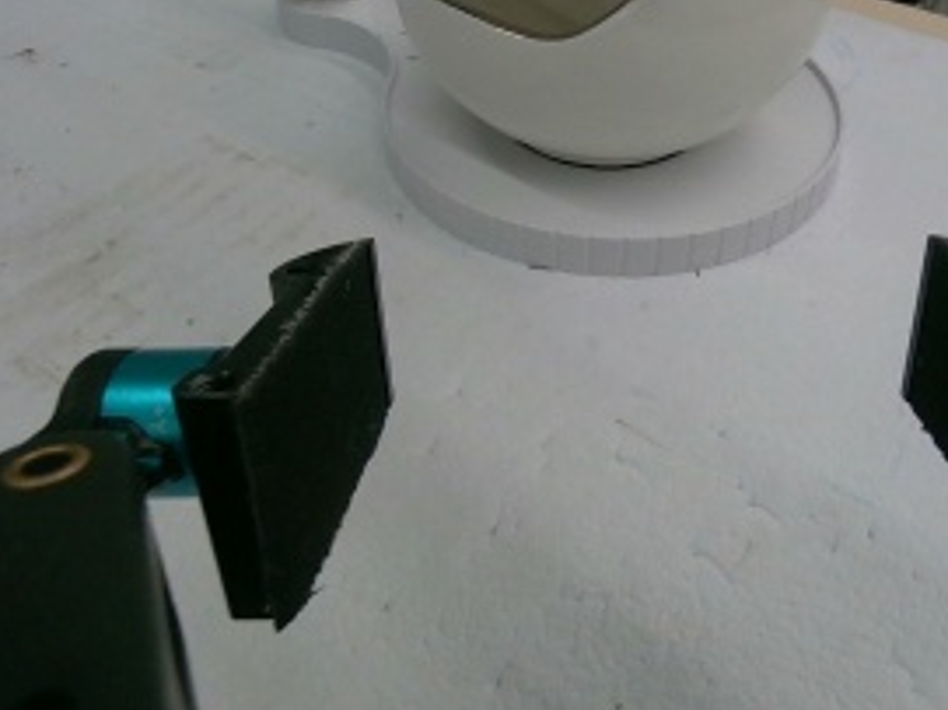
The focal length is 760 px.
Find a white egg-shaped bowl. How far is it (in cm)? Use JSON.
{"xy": [617, 92], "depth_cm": 20.0}
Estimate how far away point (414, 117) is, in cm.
26.7
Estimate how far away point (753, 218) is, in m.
0.236
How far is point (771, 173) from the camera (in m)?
0.252
